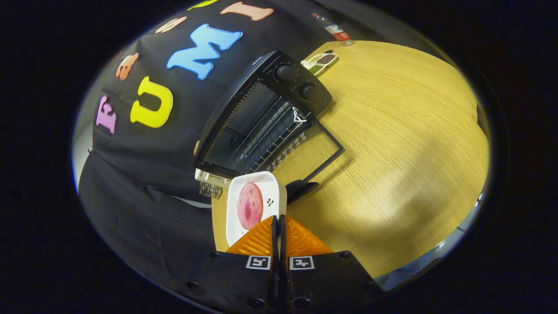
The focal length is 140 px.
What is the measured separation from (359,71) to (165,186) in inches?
49.94

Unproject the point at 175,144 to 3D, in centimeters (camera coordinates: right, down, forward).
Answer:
(-60.1, -9.9, 61.2)

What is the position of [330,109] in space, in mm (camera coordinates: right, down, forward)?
(101, -121, 269)

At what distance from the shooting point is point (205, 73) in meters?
0.443

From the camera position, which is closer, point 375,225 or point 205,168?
point 375,225

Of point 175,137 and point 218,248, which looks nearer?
point 218,248

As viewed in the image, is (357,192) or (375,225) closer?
(375,225)

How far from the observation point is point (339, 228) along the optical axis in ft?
0.556

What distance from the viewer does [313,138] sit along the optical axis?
0.277m

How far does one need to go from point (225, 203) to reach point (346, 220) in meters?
0.422

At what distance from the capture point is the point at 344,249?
0.478 ft

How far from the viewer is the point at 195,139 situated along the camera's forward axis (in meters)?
0.643

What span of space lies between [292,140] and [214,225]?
508 millimetres

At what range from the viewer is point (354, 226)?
155 mm

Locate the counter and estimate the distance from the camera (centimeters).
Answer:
(392, 152), 15.4 centimeters

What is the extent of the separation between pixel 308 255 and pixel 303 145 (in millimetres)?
241

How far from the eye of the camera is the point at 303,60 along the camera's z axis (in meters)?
0.511

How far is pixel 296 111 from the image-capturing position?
0.267 meters
